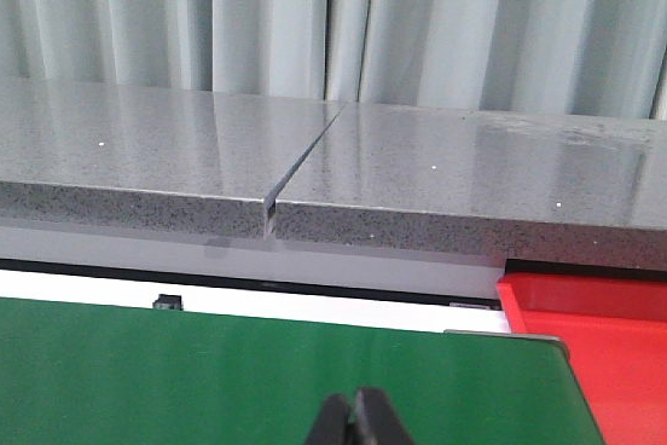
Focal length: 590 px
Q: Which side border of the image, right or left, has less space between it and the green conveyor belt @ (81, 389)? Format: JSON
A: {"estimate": "left"}
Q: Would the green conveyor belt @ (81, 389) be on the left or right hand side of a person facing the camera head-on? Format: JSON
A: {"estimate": "right"}
